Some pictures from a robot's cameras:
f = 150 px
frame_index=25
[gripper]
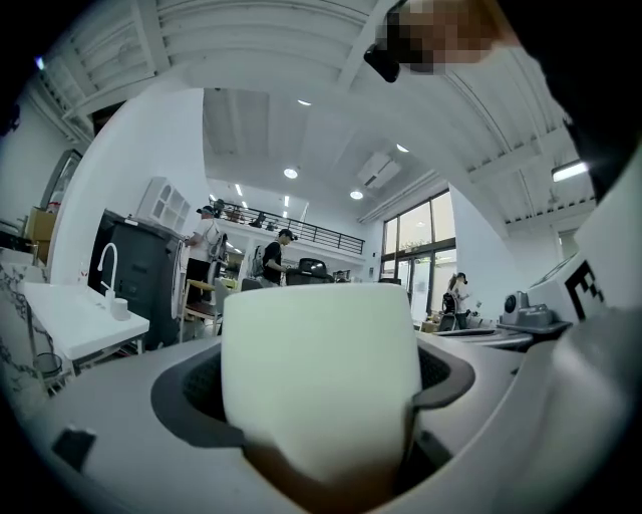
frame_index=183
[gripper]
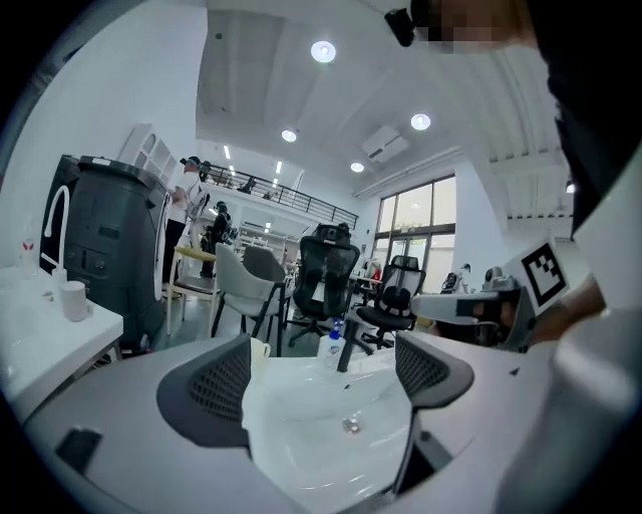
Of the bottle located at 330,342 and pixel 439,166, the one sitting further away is pixel 439,166.
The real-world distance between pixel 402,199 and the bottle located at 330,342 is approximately 20.4 feet.
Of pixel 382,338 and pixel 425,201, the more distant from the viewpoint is pixel 425,201.
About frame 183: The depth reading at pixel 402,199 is 17.1 feet.
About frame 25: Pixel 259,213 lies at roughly 20.6 feet from the camera.
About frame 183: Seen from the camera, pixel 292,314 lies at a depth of 6.0 feet.
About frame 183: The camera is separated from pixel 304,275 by 4.5 feet.
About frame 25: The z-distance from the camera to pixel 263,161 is 18.7 feet.
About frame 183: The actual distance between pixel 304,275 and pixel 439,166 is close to 17.2 feet.
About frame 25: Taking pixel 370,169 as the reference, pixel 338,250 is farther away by 6.0 feet.
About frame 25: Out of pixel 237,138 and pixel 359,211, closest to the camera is pixel 237,138.
